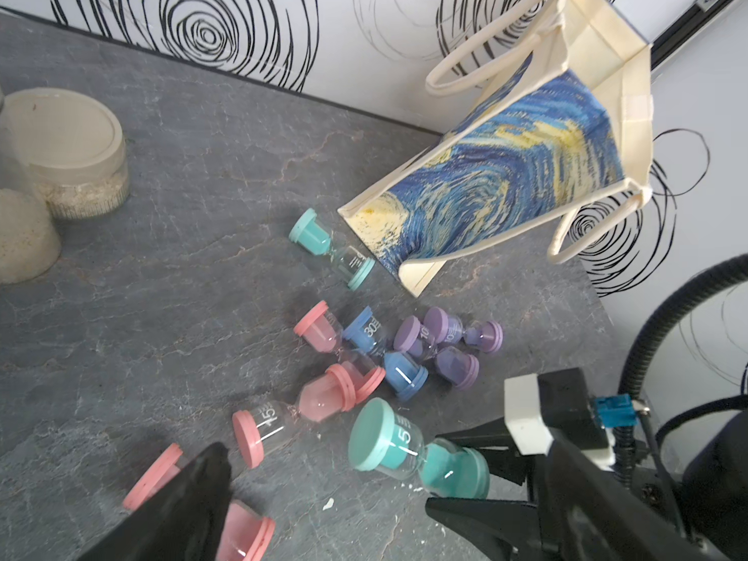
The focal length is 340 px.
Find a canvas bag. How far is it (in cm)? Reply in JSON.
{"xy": [550, 146], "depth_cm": 32.9}
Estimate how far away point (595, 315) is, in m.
0.68
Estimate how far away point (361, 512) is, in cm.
32.0
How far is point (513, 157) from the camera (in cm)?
35.4
